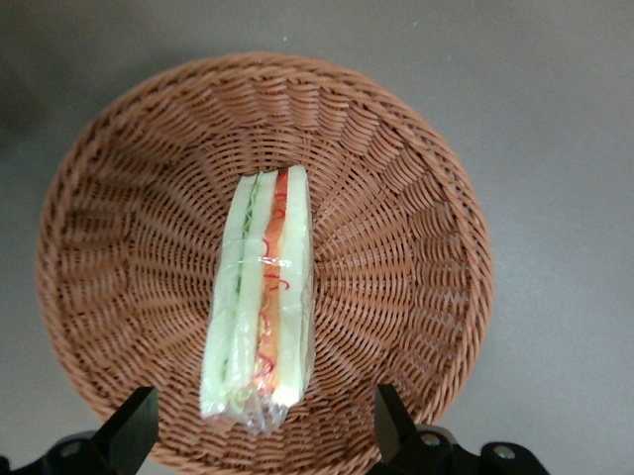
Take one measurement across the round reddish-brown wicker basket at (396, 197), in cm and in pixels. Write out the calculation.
Actual span ≈ 28.9 cm
Edges: (37, 263), (492, 263)
Span in pixels = 492 - 37 = 455 px
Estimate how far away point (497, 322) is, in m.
0.309
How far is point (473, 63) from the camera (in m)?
0.278
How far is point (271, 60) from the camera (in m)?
0.229
